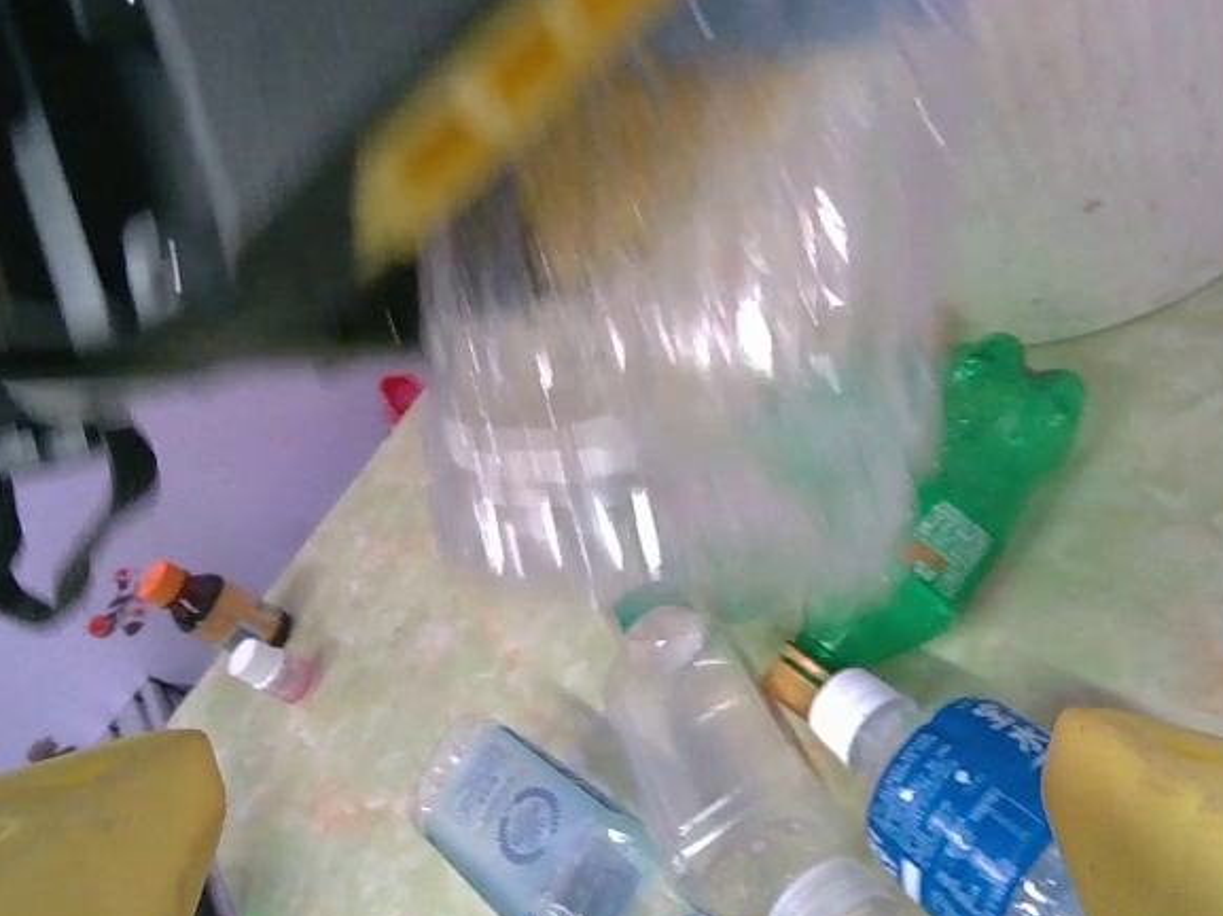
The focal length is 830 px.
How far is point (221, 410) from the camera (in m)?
0.679
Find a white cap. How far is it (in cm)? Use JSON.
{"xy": [851, 696], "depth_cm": 27.9}
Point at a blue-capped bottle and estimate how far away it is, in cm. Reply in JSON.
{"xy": [535, 838], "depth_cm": 30.7}
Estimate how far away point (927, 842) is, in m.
0.228
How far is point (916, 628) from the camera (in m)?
0.299
